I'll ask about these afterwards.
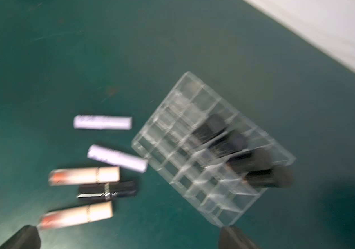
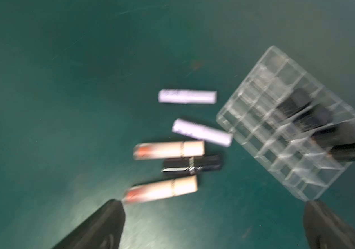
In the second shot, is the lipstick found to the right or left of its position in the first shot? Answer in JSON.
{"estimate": "right"}
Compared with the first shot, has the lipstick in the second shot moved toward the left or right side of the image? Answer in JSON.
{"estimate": "right"}
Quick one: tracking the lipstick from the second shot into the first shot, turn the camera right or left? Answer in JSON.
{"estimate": "left"}
